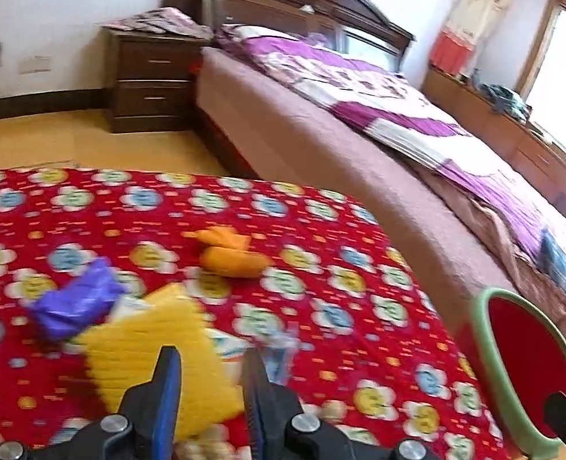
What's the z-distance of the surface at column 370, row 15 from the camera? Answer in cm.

225.3 centimeters

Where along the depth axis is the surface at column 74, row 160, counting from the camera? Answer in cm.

127.2 centimeters

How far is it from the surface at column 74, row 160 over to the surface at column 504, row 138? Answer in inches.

124.5 inches

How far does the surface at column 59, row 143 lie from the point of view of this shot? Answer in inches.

52.5 inches

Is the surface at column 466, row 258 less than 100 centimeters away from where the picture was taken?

yes

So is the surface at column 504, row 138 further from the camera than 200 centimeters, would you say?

yes

